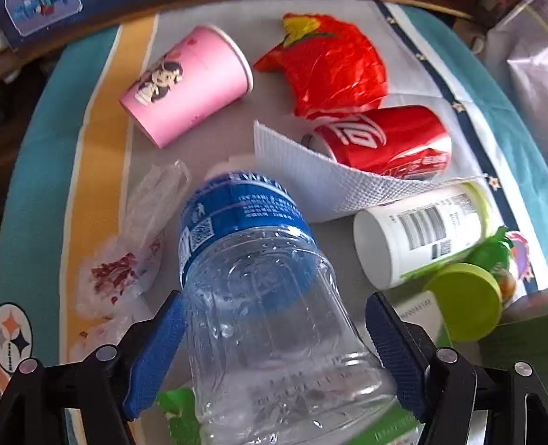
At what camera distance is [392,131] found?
0.521 ft

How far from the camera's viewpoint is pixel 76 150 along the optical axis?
214 mm

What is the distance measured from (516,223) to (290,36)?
27.4cm

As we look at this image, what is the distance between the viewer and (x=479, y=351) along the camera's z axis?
0.528 ft

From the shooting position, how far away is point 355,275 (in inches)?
7.22

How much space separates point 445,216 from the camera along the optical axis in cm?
14.6

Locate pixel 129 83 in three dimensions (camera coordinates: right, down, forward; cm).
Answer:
(-14.7, -14.1, 24.7)

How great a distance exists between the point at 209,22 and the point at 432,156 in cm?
30.3

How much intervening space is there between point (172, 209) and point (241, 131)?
8.8 cm

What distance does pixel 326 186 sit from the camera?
0.14 m

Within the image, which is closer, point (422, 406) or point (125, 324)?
point (422, 406)

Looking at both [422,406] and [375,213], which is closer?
[422,406]

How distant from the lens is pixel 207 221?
4.72 inches

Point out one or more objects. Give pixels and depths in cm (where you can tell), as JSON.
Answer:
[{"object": "white napkin", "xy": [331, 190], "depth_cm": 14.3}, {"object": "red can", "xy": [384, 137], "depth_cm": 15.6}, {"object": "white canister", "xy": [422, 232], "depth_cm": 14.3}, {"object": "pink paper cup", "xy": [189, 85], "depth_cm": 17.9}, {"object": "red wrapper", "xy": [331, 61], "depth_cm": 19.5}, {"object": "clear plastic bottle", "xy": [265, 313]}]

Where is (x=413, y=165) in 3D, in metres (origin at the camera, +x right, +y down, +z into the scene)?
(0.084, -0.035, 0.160)

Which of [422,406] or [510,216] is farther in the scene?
[510,216]

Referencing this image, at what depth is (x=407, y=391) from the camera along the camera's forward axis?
0.07 m

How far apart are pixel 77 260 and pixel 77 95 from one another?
192mm
